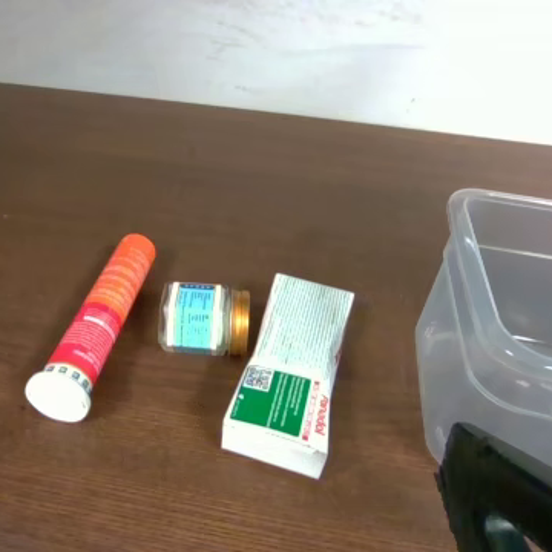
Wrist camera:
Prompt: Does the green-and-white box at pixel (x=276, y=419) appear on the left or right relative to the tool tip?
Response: right

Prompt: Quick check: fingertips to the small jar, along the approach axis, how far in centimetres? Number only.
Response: 17.7

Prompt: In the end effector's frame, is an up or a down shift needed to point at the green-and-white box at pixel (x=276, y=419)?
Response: down

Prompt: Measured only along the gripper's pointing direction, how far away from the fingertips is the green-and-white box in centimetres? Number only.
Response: 11.6

